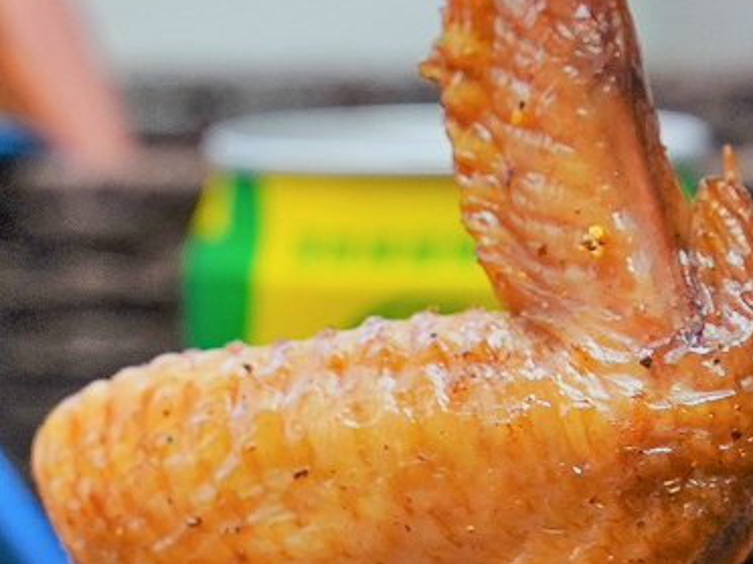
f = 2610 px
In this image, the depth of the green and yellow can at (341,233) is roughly 339mm.
